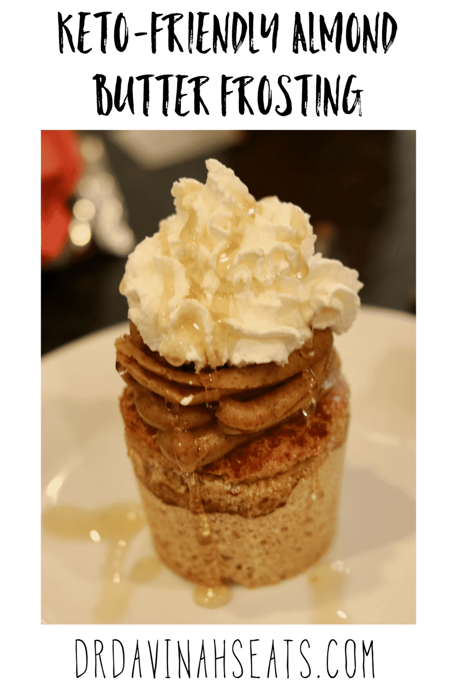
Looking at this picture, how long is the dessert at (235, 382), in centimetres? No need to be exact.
12 centimetres
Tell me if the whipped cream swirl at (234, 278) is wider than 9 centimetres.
nope
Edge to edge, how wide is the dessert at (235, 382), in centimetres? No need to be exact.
6 centimetres
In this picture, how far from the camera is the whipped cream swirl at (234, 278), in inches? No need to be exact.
7 inches
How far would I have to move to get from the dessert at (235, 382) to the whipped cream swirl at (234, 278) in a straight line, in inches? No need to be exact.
1 inch
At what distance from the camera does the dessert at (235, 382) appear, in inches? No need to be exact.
7 inches
